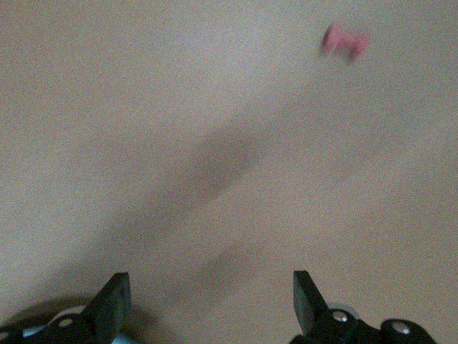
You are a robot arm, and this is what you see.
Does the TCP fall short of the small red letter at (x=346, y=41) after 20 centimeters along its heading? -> no
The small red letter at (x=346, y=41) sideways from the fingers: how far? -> It comes to 10.0 centimeters to the right.
